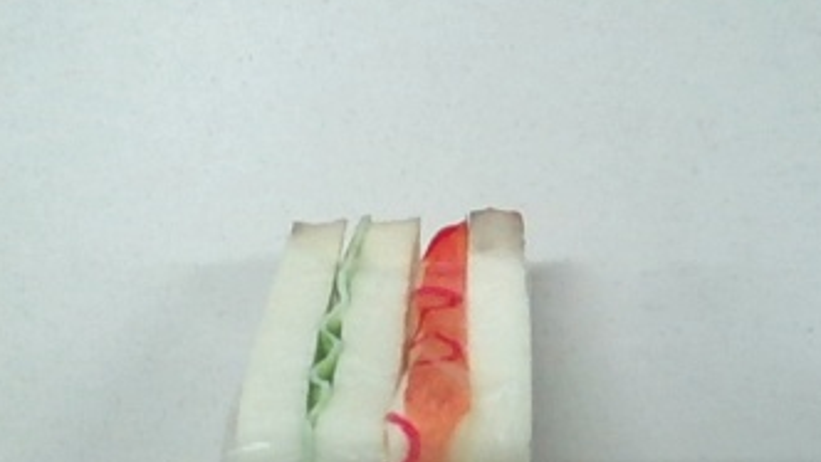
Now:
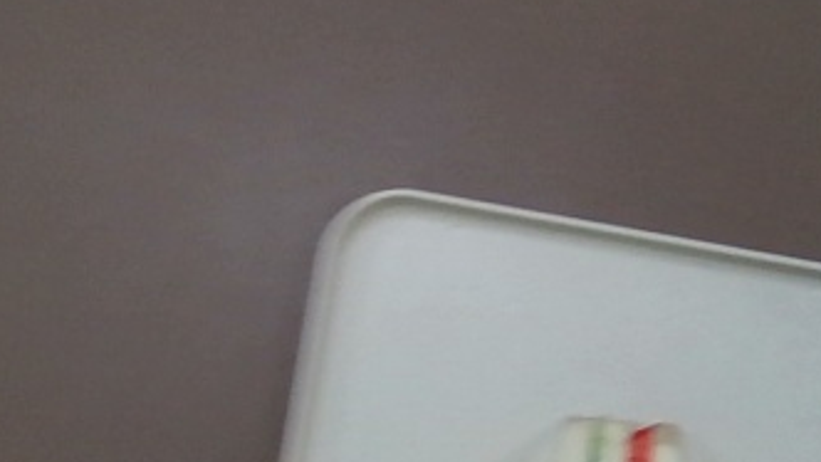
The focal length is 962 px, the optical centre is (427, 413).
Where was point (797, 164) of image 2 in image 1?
out of view
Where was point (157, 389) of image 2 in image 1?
out of view
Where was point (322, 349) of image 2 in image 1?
out of view
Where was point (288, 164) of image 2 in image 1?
out of view
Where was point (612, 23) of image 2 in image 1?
out of view
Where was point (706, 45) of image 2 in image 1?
out of view
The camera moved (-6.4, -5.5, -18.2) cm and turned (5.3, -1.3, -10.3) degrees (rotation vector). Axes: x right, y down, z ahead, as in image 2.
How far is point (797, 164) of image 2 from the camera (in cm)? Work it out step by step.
Match in image 1: out of view, so can't triangulate
Depth: about 41.2 cm
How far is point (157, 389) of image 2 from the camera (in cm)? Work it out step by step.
Match in image 1: out of view, so can't triangulate
Depth: about 42.8 cm
